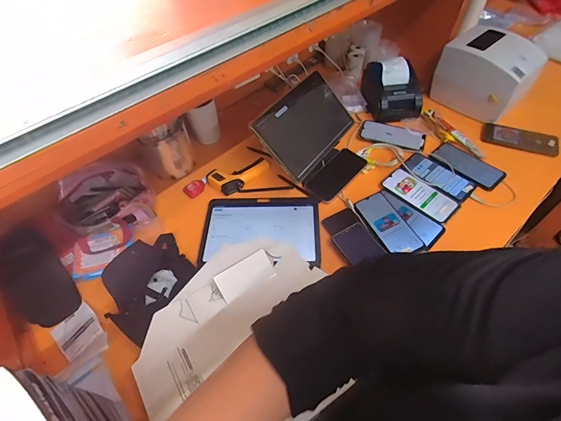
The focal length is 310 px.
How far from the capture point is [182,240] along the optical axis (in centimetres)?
69.1

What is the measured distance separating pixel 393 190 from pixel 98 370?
684 mm

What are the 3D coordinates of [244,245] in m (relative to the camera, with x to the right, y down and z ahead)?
(-0.076, 0.073, 0.661)

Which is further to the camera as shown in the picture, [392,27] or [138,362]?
[392,27]

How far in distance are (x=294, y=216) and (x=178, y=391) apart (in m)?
0.396

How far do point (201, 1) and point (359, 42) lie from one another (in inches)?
21.85

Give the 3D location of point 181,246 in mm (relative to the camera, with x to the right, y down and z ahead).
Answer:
(-214, 79, 680)

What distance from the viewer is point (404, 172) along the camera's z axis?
76.6cm

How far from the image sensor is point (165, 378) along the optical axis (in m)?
0.515

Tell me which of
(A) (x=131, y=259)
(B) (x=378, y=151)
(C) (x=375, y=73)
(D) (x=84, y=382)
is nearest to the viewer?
(D) (x=84, y=382)

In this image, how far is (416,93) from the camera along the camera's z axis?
2.839 ft

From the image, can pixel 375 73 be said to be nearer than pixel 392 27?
Yes

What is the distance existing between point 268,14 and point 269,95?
21.64 inches

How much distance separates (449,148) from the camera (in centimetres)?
82.1

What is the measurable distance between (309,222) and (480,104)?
62.2cm

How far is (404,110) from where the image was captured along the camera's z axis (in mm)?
883

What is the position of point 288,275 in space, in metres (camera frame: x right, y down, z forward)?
(0.016, 0.129, 0.621)

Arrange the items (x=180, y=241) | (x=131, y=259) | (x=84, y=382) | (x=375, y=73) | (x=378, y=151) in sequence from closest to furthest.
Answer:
(x=84, y=382)
(x=131, y=259)
(x=180, y=241)
(x=378, y=151)
(x=375, y=73)

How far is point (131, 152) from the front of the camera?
0.818 m

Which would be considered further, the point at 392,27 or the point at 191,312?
the point at 392,27

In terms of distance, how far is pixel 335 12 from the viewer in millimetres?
464

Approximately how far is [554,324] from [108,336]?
2.031ft

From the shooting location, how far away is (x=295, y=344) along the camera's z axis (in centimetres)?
47.5
